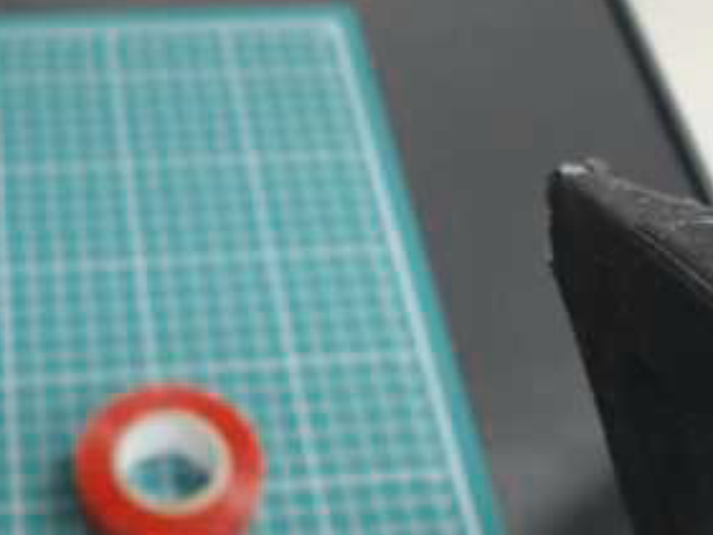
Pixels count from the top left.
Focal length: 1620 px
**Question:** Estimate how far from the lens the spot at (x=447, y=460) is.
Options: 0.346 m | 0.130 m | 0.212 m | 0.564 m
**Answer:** 0.564 m

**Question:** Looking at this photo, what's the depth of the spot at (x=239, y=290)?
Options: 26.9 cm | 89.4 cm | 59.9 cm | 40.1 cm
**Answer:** 59.9 cm

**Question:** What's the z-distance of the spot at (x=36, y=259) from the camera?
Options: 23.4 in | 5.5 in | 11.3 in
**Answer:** 23.4 in

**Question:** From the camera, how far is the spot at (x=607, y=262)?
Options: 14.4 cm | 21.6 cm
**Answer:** 14.4 cm

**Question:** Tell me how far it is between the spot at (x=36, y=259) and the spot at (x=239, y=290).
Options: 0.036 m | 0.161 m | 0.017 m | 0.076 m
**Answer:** 0.076 m

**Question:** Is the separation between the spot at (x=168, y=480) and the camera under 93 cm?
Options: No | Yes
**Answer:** Yes

